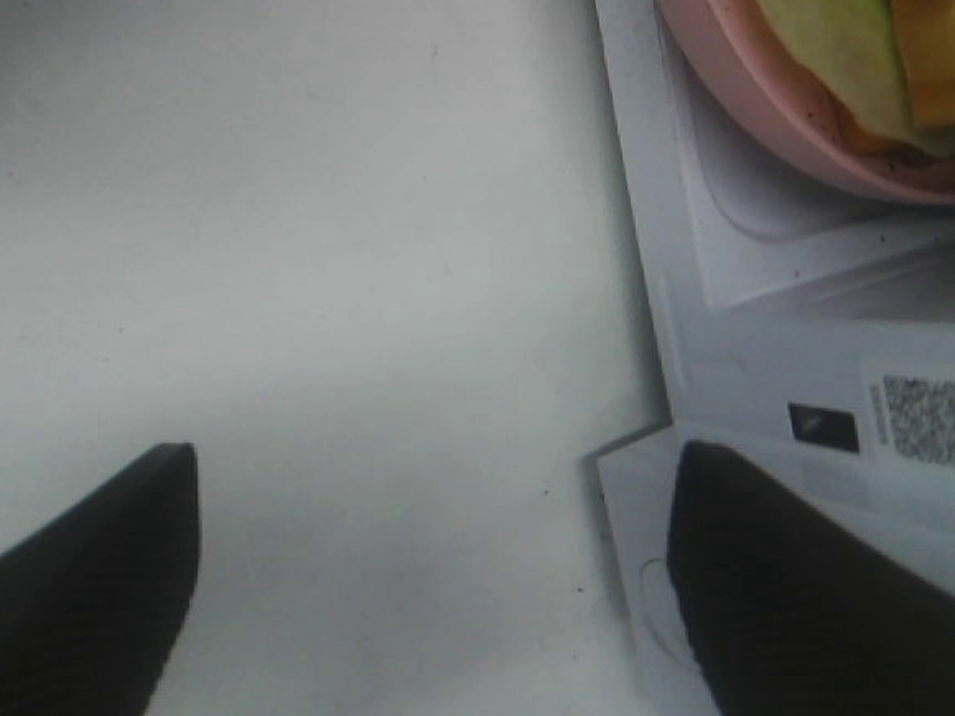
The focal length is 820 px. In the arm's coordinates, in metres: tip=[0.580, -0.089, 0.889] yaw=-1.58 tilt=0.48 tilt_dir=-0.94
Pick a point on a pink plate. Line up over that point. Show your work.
Pink plate: pixel (771, 94)
Going straight down, the gripper lands at: (244, 351)
Gap right in the picture ≈ 0.130 m
Gap up in the picture ≈ 0.076 m
Picture right, in the arm's axes = (cos(yaw), sin(yaw)) = (cos(-1.58), sin(-1.58)) = (-0.009, -1.000)
Picture up, in the arm's axes = (-sin(yaw), cos(yaw)) = (1.000, -0.009)
Move = gap right × picture right + gap up × picture up = 0.130 × (-0.009, -1.000) + 0.076 × (1.000, -0.009) = (0.075, -0.131) m
Target = tip + move = (0.580, -0.089) + (0.075, -0.131) = (0.655, -0.220) m
Length of the move = √(0.075² + (-0.131)²) = 0.151 m
Lined up already (within 0.02 m)? 0.151 ≥ 0.02, so no
